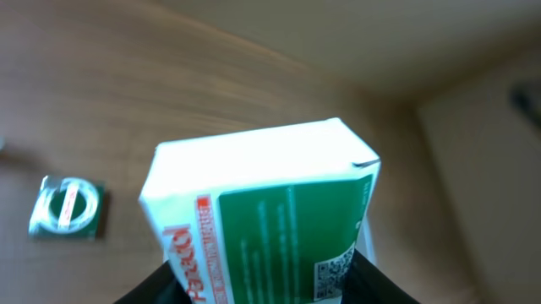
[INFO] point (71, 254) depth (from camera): 30.8 centimetres
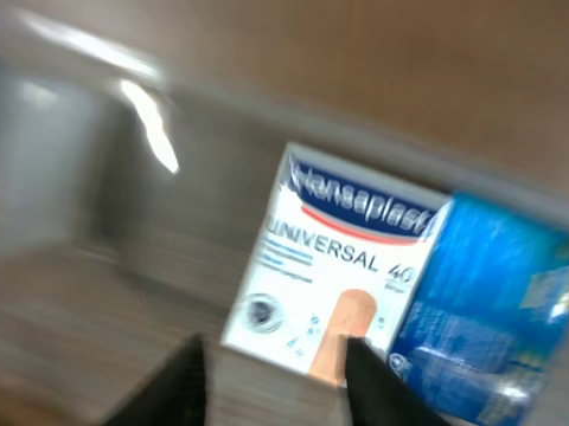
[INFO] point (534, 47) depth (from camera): 22.0 centimetres
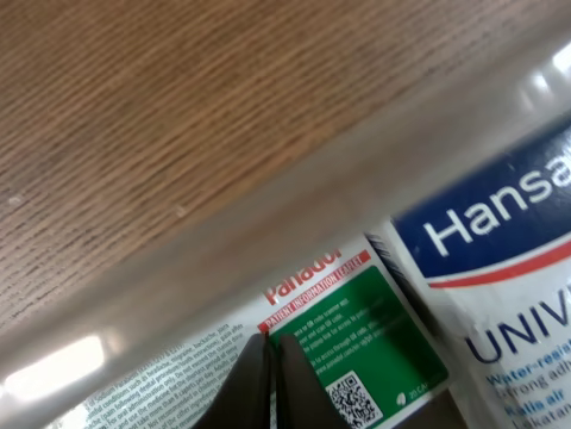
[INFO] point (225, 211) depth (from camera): 12.3 centimetres
